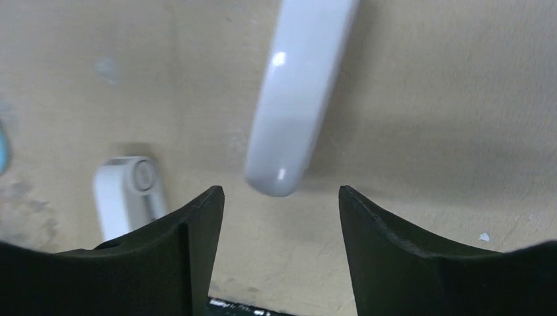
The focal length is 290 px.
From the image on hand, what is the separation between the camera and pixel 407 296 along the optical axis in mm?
69

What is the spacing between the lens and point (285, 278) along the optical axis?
215 millimetres

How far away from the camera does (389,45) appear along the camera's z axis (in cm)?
14.2

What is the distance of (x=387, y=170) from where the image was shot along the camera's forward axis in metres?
0.166

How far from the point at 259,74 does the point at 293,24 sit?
0.053 metres

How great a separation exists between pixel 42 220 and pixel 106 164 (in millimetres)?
136

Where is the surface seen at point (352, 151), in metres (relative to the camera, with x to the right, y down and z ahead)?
(0.040, -0.006, 0.167)

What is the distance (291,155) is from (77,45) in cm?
16.4

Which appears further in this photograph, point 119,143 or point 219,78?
point 119,143

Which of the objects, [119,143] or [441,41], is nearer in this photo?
[441,41]

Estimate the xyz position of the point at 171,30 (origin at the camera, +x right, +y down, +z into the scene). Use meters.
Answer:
(-0.066, -0.077, 0.165)

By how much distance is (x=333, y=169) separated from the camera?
17.4 cm

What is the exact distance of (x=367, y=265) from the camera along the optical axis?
10.0cm

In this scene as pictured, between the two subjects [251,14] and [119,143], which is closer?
[251,14]

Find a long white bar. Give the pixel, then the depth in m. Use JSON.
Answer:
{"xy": [298, 86], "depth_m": 0.121}

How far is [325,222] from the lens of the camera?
18.9 centimetres

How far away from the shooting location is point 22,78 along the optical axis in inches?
8.01
